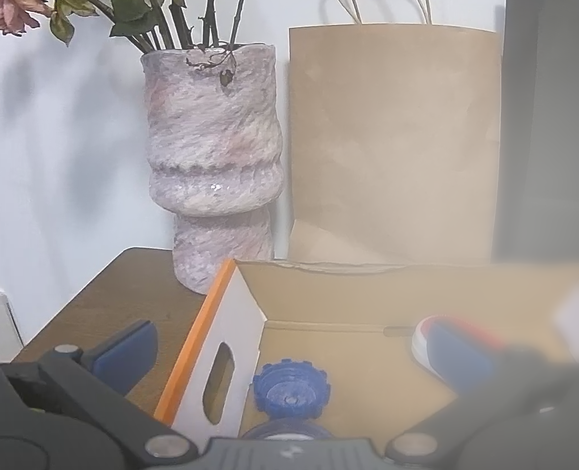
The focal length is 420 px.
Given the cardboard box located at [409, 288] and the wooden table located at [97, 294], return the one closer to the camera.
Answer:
The cardboard box.
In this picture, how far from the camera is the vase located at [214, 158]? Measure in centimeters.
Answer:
34.4 centimeters.
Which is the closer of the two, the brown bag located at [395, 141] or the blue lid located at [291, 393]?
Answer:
The blue lid.
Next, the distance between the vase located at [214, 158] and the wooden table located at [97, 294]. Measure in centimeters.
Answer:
20.6 centimeters.
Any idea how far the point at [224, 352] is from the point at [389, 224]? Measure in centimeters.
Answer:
20.1 centimeters.
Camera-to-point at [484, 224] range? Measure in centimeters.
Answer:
36.9 centimeters.
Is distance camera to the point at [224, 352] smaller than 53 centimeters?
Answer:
Yes.
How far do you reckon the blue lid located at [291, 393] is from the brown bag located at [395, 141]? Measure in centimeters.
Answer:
23.5 centimeters.
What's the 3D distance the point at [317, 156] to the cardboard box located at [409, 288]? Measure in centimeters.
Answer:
15.5 centimeters.
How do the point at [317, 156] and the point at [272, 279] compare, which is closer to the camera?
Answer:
The point at [272, 279].
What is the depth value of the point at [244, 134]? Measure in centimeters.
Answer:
34.9 centimeters.
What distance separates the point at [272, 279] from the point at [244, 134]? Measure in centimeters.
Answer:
12.4 centimeters.
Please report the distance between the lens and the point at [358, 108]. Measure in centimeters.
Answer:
37.4 centimeters.
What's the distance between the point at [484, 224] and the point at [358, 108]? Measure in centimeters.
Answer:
16.1 centimeters.
